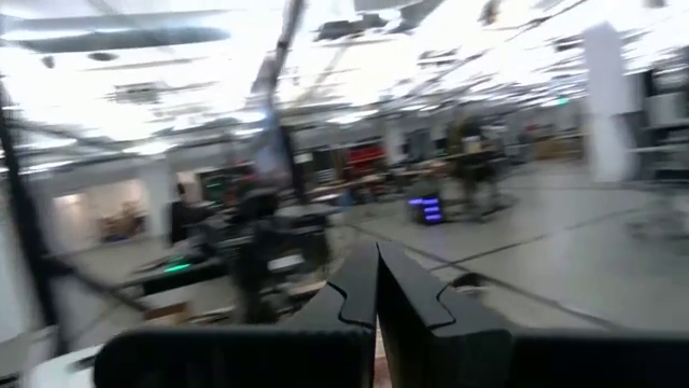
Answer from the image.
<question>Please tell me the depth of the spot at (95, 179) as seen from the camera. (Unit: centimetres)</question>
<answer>435 cm</answer>
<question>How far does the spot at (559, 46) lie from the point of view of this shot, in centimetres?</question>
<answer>471 cm</answer>
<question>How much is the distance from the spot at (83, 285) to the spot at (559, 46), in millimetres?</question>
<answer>5714 mm</answer>
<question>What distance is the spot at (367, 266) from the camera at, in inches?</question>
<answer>3 in</answer>
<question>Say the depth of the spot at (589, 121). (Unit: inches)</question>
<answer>182 in</answer>
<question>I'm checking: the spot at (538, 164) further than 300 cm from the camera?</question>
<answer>yes</answer>
